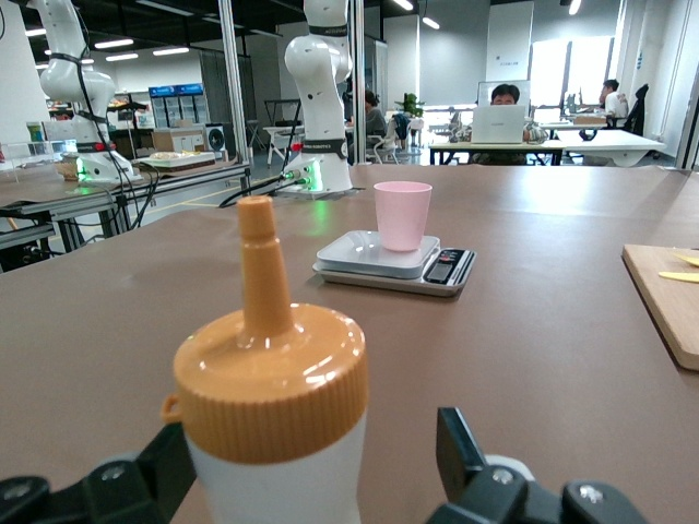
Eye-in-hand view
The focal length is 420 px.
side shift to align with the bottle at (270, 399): Left: 0.009 m.
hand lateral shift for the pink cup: Right: 0.076 m.
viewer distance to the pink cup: 0.532 m.
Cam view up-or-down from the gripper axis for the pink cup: Up.
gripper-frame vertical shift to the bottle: Up: 0.036 m.
